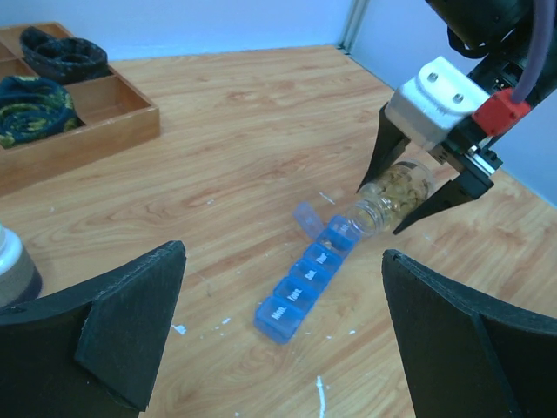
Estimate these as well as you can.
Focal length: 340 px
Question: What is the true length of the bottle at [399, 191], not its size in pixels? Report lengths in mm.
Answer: 95 mm

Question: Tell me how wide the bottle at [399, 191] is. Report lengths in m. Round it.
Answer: 0.04 m

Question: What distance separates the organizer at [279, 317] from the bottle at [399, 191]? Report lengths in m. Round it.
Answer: 0.16 m

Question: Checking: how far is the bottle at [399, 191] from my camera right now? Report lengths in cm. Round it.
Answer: 32 cm

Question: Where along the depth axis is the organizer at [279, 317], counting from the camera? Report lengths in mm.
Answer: 301 mm

